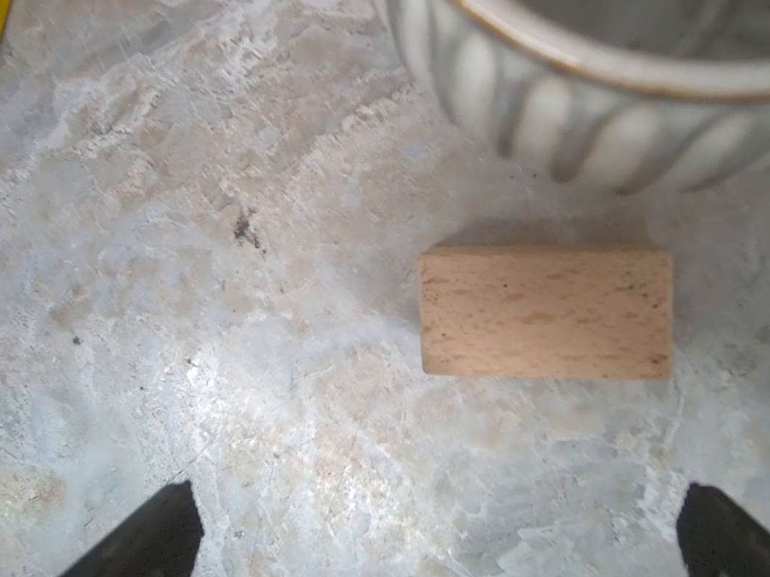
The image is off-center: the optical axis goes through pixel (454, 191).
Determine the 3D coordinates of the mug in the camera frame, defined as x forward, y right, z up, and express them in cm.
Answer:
(6.2, 1.0, 1.6)
